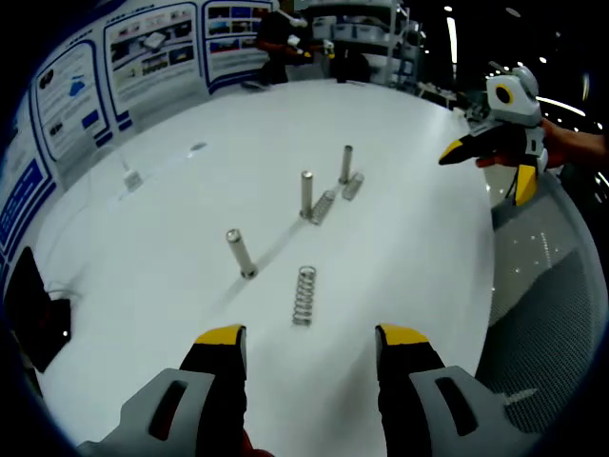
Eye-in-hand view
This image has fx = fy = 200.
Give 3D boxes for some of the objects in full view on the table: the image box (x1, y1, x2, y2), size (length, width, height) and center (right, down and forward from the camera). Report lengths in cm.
- metal bolt: [226, 228, 257, 279]; [1.2, 1.1, 5.8]; [-5.2, 2.5, 16.4] cm

